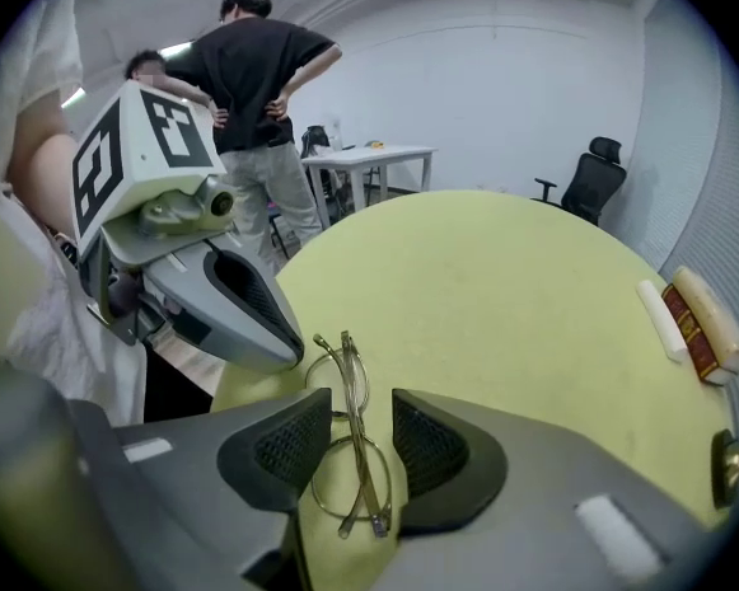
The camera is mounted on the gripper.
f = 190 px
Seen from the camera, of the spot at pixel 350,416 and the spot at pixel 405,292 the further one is the spot at pixel 405,292.
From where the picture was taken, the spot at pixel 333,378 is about 15.5 cm away.
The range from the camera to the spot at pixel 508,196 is 48.4 cm.
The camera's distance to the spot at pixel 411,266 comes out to 25.6 cm.
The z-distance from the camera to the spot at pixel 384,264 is 26.1 cm.
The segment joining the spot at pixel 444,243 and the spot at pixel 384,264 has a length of 11.4 cm.
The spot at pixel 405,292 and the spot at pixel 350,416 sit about 14.1 cm from each other.
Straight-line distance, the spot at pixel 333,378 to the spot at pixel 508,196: 68.0 cm.
